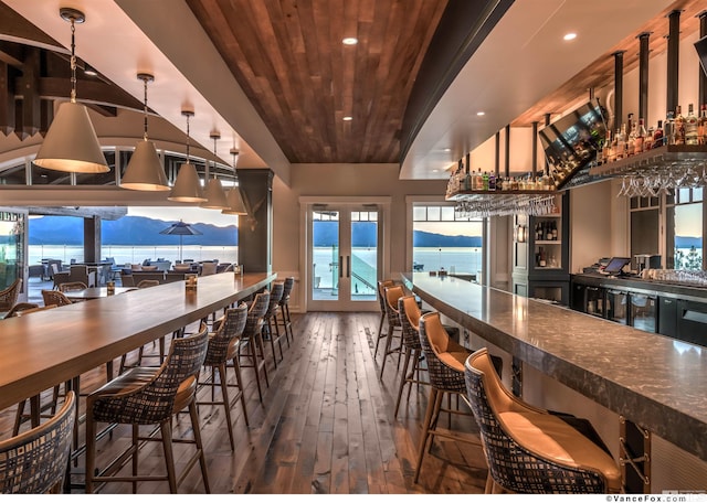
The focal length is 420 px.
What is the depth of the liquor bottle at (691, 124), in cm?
252.5
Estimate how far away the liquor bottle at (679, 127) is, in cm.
254.1
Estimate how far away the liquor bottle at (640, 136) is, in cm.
287.2
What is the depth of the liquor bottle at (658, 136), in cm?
271.4
